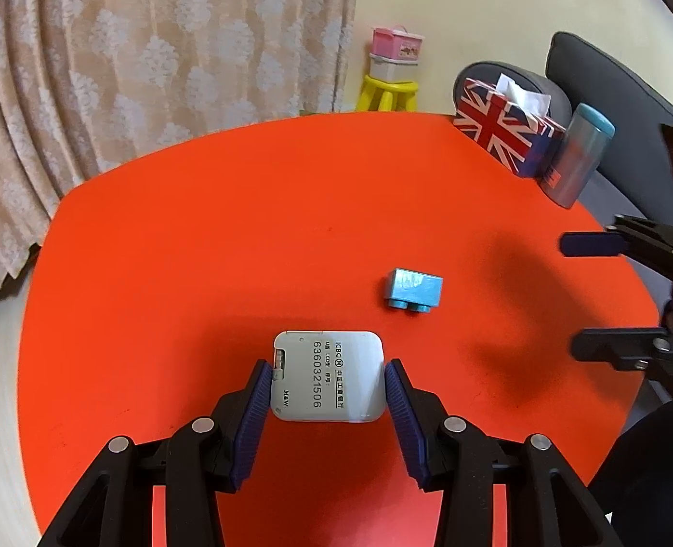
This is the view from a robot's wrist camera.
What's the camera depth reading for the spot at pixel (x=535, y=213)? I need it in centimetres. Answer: Approximately 31 centimetres.
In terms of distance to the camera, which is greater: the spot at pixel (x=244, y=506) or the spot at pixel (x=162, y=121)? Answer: The spot at pixel (x=162, y=121), by depth.
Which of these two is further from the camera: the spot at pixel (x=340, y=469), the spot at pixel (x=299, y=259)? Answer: The more distant is the spot at pixel (x=299, y=259).
